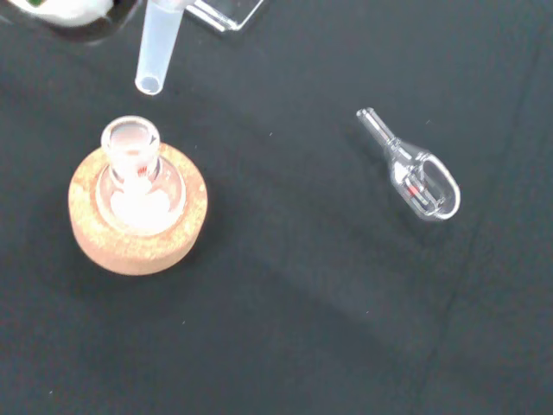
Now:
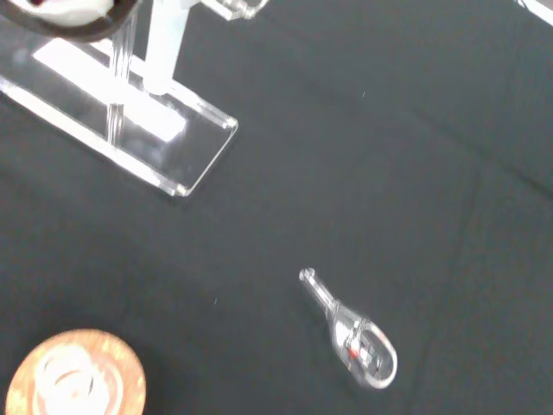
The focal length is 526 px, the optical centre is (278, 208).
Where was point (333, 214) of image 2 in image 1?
[390, 60]
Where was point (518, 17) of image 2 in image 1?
out of view
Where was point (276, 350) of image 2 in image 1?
[333, 183]
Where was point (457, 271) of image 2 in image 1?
[520, 123]
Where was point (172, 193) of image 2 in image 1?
[221, 28]
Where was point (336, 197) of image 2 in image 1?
[393, 43]
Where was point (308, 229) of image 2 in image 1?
[364, 72]
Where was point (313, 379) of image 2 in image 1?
[372, 213]
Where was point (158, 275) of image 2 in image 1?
[211, 105]
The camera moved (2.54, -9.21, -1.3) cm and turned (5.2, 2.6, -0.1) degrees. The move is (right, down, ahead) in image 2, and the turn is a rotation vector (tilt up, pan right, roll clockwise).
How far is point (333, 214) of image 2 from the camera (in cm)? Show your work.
In image 1: (390, 60)
Lens distortion: small
With the camera's turn undone = (390, 60) rotated by (-5.2, -2.6, 0.1) degrees = (363, 112)
Shift in y = 112 - 214 = -102 px
Pixels from centre = 112 - 208 = -96 px
Depth = (focal length × move down - pixels from centre × move ahead) / shift = (526 × (-9.21) - (-96) × (-1.3)) / (-102) = (-4844.46 - 124.8) / (-102) = -4969.26 / (-102) = 48.7 cm
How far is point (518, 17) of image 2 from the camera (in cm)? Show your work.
In image 1: out of view, so can't triangulate
Estimated depth ≈ 76.8 cm
